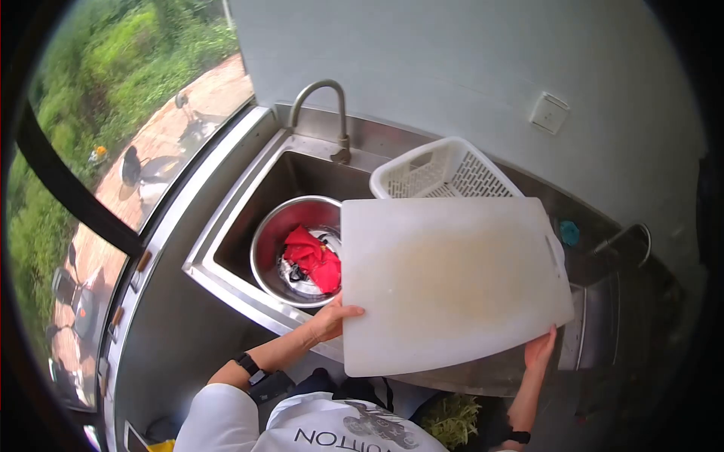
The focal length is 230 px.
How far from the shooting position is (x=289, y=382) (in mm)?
273

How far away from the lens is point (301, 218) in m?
0.867

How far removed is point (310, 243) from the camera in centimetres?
89.5

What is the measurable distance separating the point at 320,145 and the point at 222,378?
80.9 cm

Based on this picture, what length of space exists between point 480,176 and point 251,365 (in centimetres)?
75.0

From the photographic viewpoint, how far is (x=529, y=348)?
36.6 cm

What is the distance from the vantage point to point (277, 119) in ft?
2.850

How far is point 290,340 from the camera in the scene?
1.128 ft

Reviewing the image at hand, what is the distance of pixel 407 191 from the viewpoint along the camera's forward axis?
27.09 inches

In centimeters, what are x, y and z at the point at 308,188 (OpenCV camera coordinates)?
(-23.0, -10.7, 101.5)

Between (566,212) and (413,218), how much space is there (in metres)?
0.834

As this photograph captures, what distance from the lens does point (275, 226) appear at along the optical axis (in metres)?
0.799

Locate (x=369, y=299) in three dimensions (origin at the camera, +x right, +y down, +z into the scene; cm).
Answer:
(1.5, 15.5, 39.4)

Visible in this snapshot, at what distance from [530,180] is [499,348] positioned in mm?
556

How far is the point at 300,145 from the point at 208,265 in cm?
56.5

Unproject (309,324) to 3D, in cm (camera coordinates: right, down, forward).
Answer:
(-8.8, 19.4, 36.5)

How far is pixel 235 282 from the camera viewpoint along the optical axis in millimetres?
578
